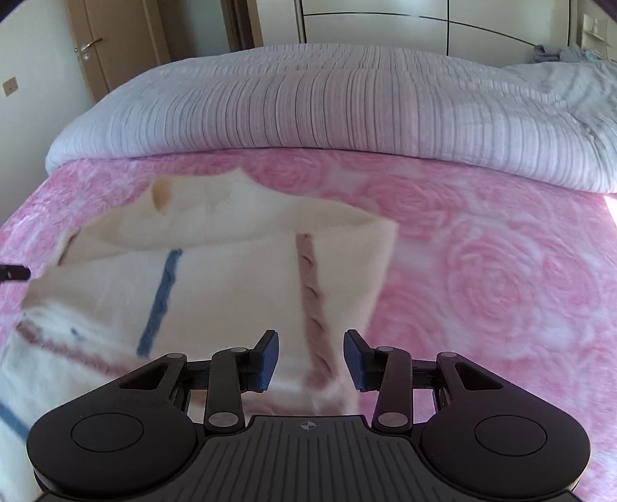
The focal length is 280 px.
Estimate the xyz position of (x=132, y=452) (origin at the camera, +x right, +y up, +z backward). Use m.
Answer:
(-0.035, -0.036, -0.041)

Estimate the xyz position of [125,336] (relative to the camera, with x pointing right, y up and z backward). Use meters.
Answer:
(-0.156, -0.056, -0.208)

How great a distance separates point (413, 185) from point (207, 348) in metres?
0.264

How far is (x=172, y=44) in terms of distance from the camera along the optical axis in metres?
1.525

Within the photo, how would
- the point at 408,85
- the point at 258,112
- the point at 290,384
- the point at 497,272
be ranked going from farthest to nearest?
the point at 258,112 > the point at 408,85 > the point at 497,272 > the point at 290,384

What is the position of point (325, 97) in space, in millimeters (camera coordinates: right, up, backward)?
(27, 240, -341)

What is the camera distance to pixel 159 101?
43.0cm

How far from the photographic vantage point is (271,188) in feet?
1.033

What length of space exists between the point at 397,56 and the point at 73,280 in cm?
59.6

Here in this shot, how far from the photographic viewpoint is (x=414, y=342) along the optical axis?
187 millimetres

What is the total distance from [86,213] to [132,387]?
17.79 inches

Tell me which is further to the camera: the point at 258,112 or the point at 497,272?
the point at 258,112

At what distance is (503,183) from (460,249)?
5.97 inches

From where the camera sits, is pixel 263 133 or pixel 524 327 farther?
pixel 263 133

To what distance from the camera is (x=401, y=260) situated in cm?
23.4

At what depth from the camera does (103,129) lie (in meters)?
0.476

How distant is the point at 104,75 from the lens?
1100mm

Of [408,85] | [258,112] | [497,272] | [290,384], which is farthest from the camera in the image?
[258,112]

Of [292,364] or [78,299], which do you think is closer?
[292,364]

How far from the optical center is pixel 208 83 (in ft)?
1.325

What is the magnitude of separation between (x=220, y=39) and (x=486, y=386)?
9.400 feet

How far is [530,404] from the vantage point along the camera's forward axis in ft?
0.166

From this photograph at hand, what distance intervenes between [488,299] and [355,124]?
0.274m
